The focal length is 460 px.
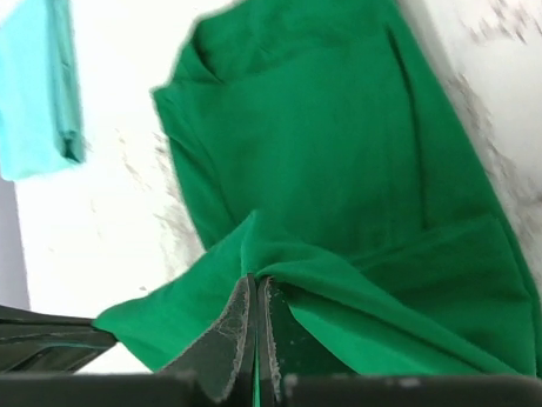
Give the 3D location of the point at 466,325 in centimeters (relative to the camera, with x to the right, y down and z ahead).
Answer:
(9.0, 5.6, 21.1)

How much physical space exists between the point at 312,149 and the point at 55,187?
0.415 metres

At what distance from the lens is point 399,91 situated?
0.234 metres

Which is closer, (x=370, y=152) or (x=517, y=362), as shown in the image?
(x=517, y=362)

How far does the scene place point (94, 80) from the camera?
0.474 metres

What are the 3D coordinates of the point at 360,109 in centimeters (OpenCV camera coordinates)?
(4.8, -5.0, 25.1)

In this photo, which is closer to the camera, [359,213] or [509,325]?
[509,325]

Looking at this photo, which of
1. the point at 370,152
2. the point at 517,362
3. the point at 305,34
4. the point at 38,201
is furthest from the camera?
the point at 38,201

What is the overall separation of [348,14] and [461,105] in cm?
7.9

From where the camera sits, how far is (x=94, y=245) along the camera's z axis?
50.8 centimetres

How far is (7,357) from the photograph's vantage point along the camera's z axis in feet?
0.814

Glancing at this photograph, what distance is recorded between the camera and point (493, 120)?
0.212m

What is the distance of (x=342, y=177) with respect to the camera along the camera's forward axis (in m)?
0.262

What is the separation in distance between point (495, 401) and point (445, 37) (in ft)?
0.737

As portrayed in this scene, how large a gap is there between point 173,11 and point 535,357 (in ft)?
1.120

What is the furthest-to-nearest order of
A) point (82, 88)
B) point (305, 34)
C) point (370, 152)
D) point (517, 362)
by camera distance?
point (82, 88), point (305, 34), point (370, 152), point (517, 362)

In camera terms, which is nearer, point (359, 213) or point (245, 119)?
point (359, 213)

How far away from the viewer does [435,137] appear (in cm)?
22.5

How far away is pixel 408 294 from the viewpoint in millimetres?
231

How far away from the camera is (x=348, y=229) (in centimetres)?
26.1

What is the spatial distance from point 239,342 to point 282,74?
223mm

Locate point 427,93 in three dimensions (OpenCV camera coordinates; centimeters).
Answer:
(7.5, -5.3, 22.5)

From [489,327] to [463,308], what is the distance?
0.014 m
